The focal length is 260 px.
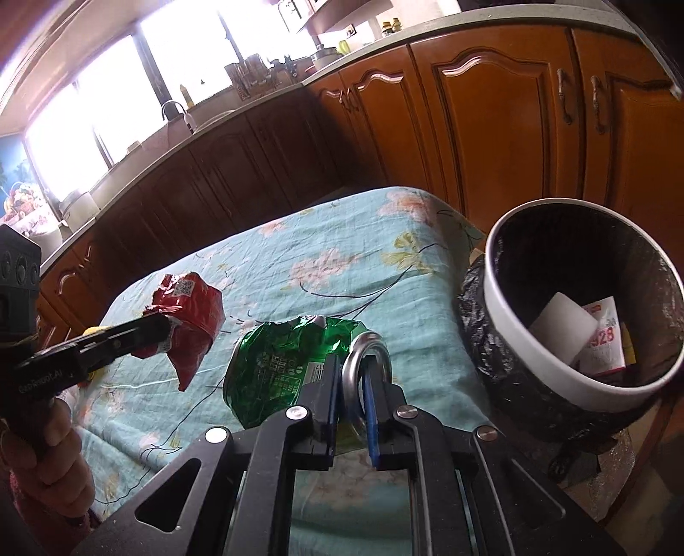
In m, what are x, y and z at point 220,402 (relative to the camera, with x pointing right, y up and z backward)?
(-0.115, -0.099, -0.203)

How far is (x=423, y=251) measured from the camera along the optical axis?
246mm

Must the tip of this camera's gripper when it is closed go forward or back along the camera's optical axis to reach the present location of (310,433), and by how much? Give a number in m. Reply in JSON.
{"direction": "back", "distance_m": 0.061}

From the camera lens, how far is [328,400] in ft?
0.264

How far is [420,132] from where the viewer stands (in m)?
0.718

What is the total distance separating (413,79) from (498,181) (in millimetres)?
382

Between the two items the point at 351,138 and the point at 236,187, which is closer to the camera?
the point at 351,138

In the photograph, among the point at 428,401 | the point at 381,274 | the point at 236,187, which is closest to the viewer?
the point at 428,401

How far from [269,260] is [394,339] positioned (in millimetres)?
223

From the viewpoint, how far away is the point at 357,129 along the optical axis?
3.345 ft

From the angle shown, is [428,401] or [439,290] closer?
[428,401]

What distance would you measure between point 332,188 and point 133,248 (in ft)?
4.349

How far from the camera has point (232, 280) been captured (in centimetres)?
34.5

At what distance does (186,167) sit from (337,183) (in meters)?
0.921

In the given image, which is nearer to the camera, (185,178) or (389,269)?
(389,269)

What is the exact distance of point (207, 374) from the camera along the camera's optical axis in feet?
0.762

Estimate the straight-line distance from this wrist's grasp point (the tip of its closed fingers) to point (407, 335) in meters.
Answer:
0.073

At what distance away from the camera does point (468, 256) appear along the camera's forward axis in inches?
17.30

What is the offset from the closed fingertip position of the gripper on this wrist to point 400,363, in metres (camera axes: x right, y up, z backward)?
(0.035, -0.012, -0.045)

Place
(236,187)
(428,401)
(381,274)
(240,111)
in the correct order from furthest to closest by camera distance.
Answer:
(236,187) → (240,111) → (381,274) → (428,401)

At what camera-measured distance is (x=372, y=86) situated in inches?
28.62

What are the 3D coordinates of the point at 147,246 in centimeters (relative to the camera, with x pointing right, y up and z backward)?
(-122.2, 28.3, -125.0)

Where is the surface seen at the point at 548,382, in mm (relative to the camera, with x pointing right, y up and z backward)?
(117, -53, -115)

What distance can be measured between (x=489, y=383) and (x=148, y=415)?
0.342 metres

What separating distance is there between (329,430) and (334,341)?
57 mm

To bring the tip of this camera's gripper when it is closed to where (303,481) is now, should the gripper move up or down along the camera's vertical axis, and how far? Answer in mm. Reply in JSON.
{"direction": "down", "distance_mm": 83}

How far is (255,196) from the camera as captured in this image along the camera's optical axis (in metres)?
1.397
